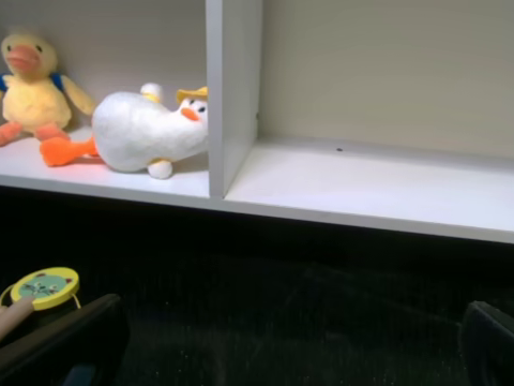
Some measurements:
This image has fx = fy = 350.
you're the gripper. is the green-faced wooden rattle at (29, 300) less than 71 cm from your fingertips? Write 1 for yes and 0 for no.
1
